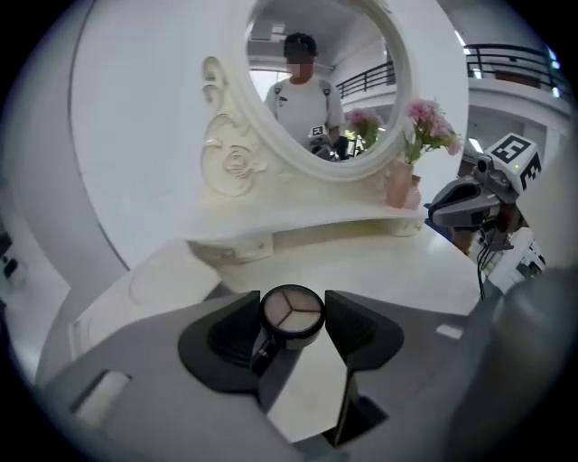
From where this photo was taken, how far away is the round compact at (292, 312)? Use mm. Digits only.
86
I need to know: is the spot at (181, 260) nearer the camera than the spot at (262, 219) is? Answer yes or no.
yes
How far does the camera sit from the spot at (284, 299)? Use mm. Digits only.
94
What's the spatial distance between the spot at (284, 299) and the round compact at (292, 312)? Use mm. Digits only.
11
